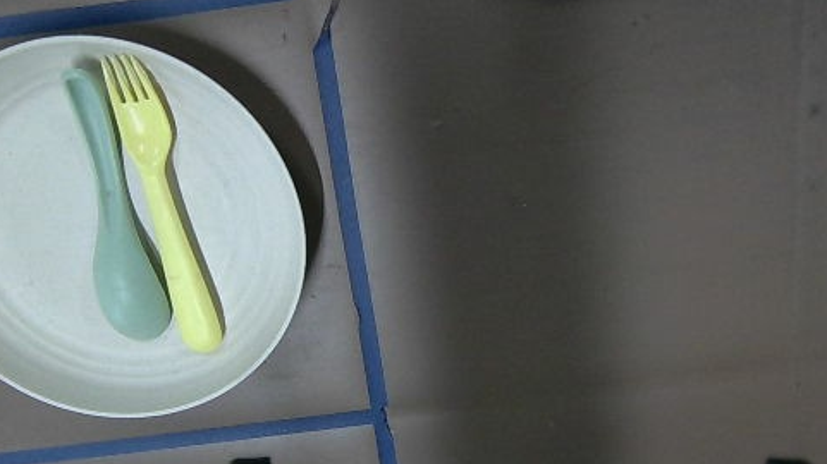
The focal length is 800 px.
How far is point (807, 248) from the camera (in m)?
0.423
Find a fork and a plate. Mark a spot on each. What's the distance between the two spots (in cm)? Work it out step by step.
Fork: at (141, 116), depth: about 38.1 cm
Plate: at (0, 186), depth: about 41.0 cm
Offset across the image: about 8.9 cm
Depth offset = 41.0 - 38.1 = 2.9 cm
Total distance = sqrt(offset across the image^2 + depth offset^2) = sqrt(8.9^2 + 2.9^2) = 9.4 cm
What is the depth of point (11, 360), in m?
0.431
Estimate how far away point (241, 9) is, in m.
0.385
